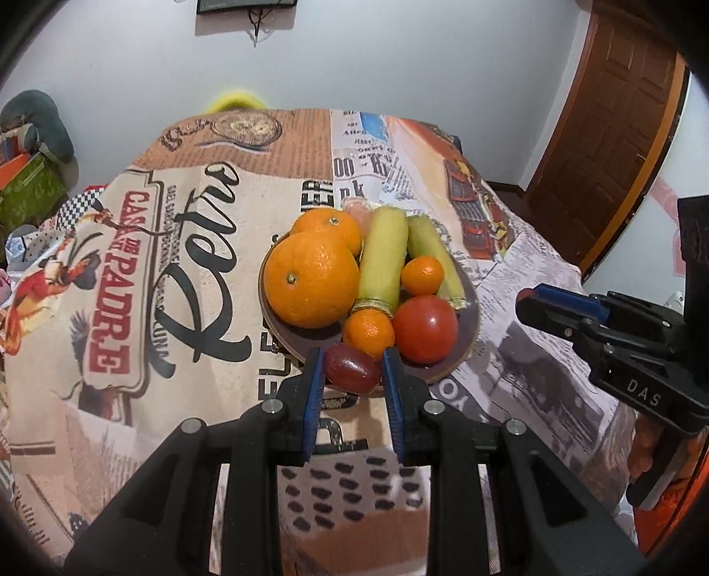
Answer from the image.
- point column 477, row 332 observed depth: 0.209 m
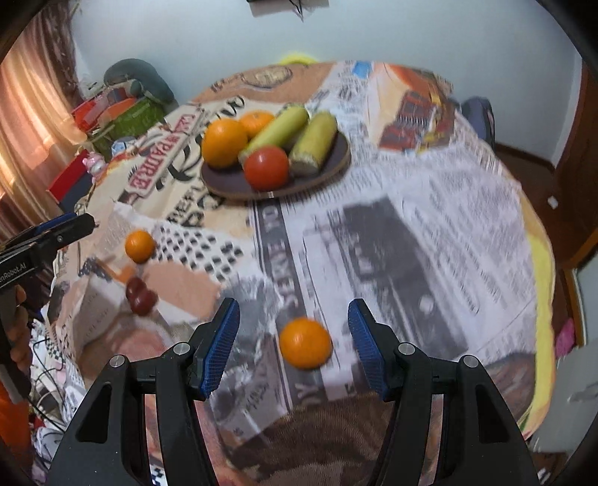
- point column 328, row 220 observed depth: 0.215 m
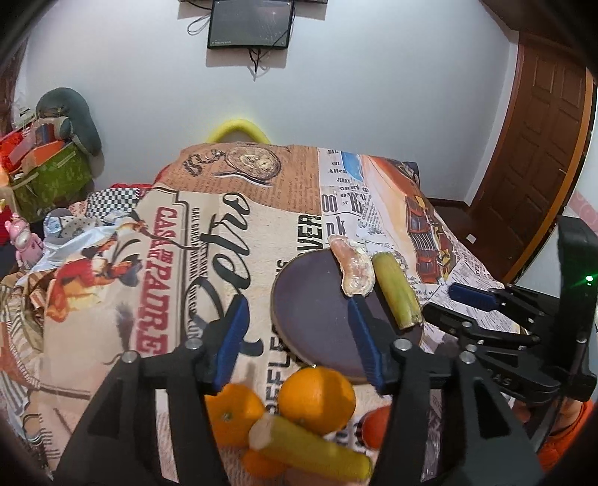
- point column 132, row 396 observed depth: 0.044 m
